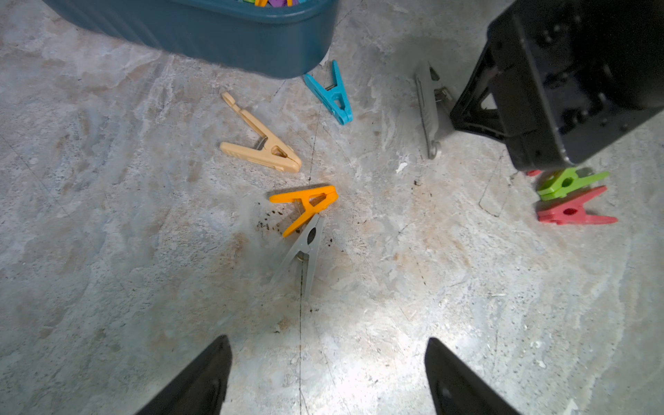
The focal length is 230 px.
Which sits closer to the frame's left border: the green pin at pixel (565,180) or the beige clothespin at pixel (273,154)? The beige clothespin.
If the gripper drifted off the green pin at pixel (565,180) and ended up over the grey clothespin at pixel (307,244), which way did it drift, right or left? Left.
